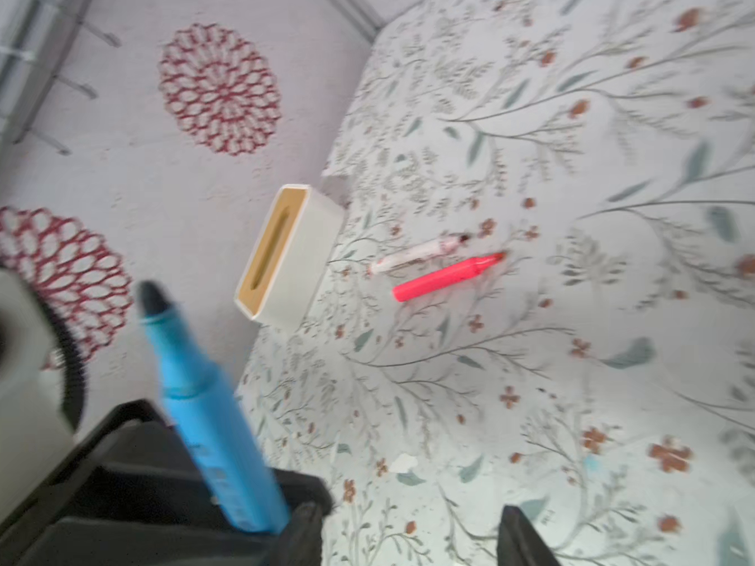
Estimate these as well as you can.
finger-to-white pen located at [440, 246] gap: 26.1 centimeters
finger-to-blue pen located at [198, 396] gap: 5.8 centimeters
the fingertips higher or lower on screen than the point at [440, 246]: lower
